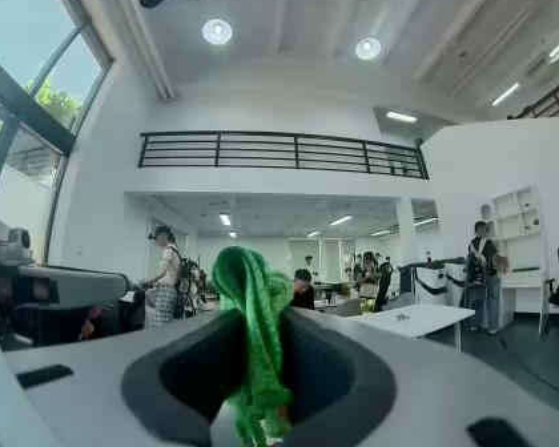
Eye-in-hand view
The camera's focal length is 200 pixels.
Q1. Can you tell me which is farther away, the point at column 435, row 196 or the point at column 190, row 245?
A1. point at column 190, row 245

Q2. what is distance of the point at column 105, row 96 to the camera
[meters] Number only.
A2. 2.06

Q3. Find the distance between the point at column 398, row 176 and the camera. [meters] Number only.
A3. 3.83

